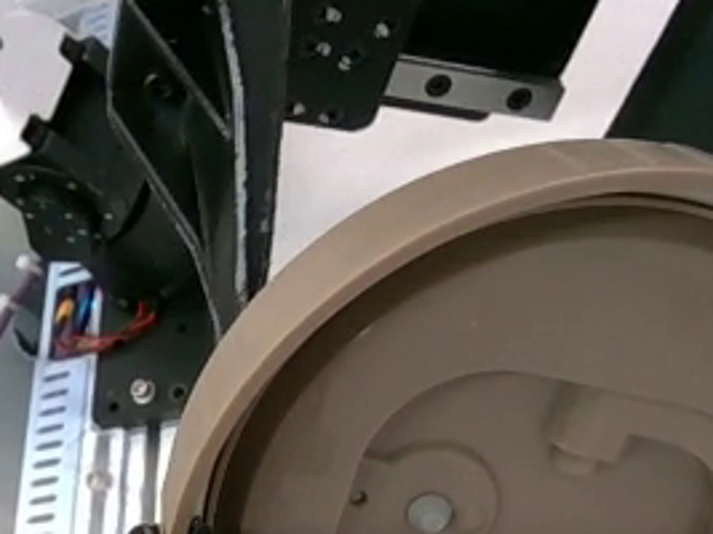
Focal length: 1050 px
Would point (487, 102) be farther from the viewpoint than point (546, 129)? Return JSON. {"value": false}
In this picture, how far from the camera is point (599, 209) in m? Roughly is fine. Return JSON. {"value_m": 0.14}
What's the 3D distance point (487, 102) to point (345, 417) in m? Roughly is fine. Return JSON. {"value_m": 0.13}
